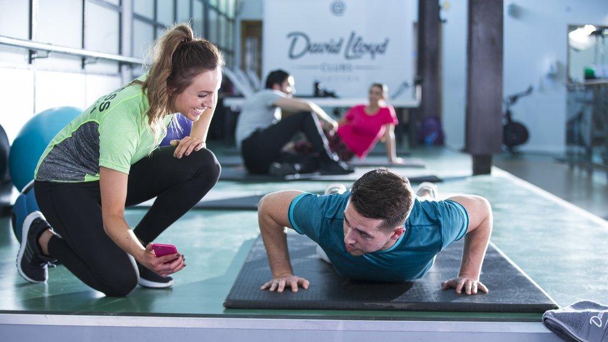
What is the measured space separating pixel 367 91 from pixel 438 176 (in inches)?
178

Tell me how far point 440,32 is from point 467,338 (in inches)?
474

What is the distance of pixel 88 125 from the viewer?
2.13 metres

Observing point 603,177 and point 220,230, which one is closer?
point 220,230

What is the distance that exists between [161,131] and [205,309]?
0.55 metres

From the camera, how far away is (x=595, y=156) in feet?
33.0

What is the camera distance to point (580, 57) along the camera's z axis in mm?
11500

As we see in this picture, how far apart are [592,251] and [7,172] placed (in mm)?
2966

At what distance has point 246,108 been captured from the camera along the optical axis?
5.78 meters

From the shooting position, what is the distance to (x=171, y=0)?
10.2 meters

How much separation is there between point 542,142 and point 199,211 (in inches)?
361

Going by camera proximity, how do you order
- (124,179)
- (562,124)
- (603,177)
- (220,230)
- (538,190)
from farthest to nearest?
1. (562,124)
2. (603,177)
3. (538,190)
4. (220,230)
5. (124,179)

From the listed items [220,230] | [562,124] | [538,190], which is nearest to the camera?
[220,230]

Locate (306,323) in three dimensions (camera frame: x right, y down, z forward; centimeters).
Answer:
(1, 42, 199)

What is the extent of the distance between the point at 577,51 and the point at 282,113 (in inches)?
284

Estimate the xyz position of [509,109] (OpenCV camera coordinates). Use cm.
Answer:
(326, -97, 1139)

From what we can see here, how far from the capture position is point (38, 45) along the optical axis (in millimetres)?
4465

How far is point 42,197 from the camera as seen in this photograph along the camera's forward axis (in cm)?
222

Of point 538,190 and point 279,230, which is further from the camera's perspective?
point 538,190

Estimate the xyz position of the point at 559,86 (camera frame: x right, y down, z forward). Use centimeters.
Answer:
(426, -140, 1193)

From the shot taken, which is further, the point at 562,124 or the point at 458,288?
the point at 562,124

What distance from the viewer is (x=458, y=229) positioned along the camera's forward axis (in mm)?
2131

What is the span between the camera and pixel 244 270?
8.42ft
